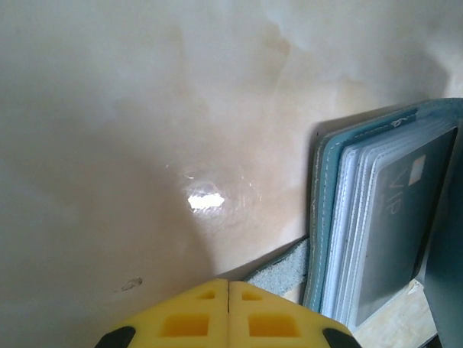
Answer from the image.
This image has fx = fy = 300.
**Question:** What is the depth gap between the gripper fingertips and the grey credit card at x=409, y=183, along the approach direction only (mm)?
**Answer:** Close to 33 millimetres.

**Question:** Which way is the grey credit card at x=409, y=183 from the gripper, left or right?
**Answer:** Right for the grey credit card at x=409, y=183.

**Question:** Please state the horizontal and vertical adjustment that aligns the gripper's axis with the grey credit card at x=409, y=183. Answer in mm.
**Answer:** It's 68 millimetres to the right and 23 millimetres up in the gripper's frame.

